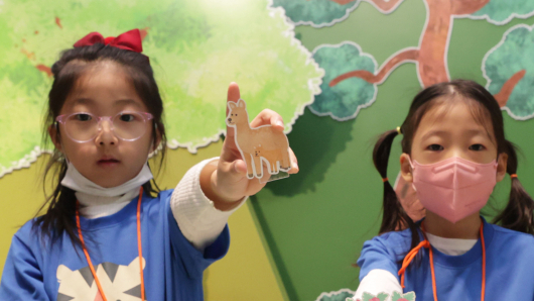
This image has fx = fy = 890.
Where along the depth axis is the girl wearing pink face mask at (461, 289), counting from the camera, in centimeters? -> Somewhere near 113.8 cm.
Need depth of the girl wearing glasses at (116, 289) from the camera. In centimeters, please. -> It's about 108.6 cm away.
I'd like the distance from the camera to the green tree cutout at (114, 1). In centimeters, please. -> About 241.1 cm from the camera.
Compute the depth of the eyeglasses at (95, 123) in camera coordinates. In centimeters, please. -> I'd estimate 111.1 cm.
